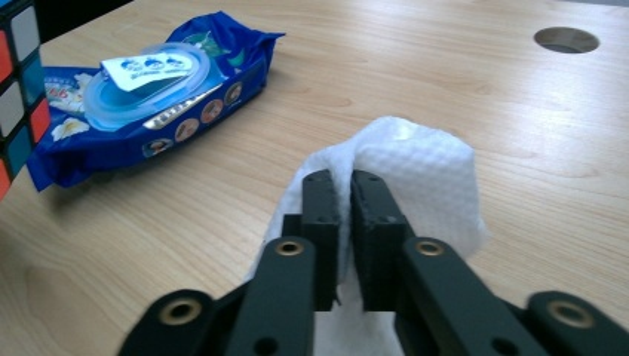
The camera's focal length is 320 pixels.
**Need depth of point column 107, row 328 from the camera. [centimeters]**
~16.4 cm

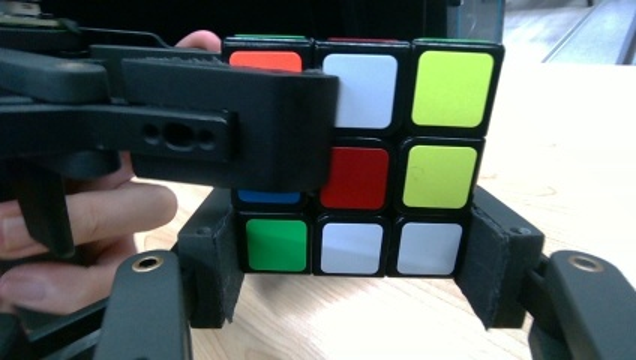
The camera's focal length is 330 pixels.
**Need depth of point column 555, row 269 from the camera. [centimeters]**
~6.1 cm

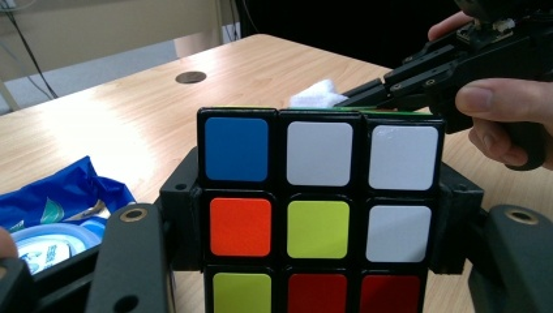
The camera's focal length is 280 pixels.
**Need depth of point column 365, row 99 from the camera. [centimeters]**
~20.7 cm

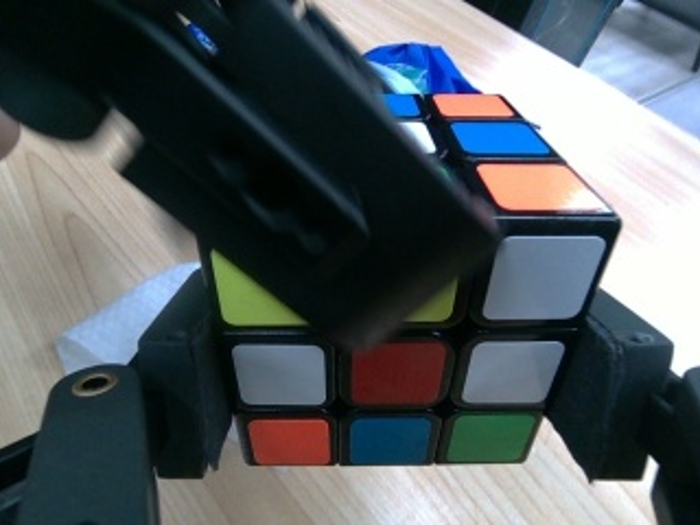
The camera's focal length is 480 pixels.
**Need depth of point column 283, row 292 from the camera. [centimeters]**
~6.6 cm

